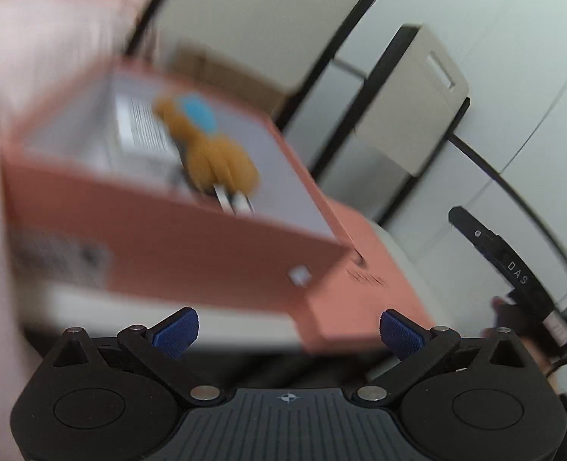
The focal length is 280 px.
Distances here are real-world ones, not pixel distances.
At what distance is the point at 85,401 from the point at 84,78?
0.328 metres

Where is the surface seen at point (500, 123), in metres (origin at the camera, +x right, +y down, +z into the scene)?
(0.598, -0.308, 0.576)

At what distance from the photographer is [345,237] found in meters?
0.281

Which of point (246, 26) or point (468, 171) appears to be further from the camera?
point (468, 171)

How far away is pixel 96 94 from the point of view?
11.41 inches

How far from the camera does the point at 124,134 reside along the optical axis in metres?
0.275

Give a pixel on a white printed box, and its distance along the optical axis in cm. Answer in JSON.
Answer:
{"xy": [143, 129], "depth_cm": 30.5}

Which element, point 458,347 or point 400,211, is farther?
point 400,211

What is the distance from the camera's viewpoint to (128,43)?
0.317 metres

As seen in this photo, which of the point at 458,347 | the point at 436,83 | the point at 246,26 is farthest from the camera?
the point at 436,83

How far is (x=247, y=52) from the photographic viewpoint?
0.404 meters

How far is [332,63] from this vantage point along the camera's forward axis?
122.3 centimetres

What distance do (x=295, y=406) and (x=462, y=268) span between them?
2.373 feet

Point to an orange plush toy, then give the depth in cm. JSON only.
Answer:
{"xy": [215, 159], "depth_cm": 30.3}

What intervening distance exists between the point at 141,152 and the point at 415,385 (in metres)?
0.322

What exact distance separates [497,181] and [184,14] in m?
0.775

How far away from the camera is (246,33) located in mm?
381

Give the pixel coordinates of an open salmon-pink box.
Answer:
(200, 246)

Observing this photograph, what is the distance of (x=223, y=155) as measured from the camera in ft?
1.006

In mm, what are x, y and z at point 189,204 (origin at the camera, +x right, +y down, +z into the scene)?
(-58, -16, 169)
